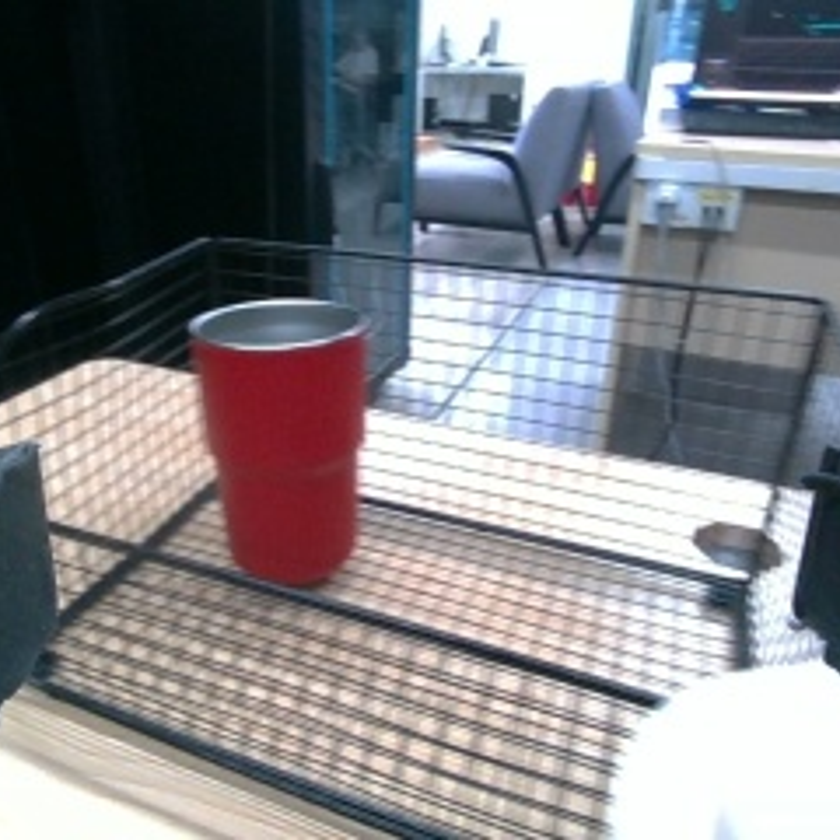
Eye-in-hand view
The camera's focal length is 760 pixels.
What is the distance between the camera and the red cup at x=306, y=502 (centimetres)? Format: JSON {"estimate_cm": 37.1}
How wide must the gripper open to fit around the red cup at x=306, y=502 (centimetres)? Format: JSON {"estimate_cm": 7.2}
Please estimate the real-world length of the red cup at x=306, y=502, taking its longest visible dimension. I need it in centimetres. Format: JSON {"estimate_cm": 14.7}
